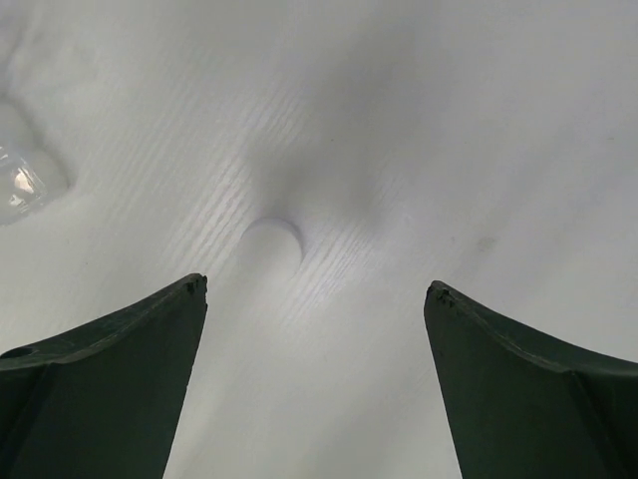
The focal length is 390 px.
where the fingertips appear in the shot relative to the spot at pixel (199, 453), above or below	above
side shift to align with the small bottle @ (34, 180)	left 0.163 metres
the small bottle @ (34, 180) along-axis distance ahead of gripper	0.086 metres
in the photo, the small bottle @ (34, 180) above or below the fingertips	above
